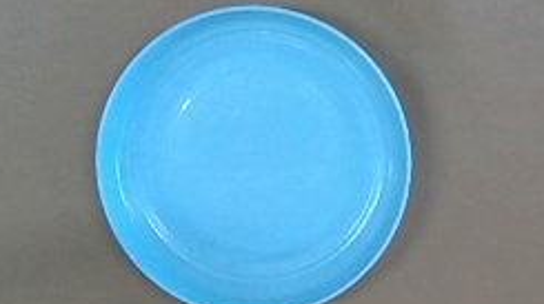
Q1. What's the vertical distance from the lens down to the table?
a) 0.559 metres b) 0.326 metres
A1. a)

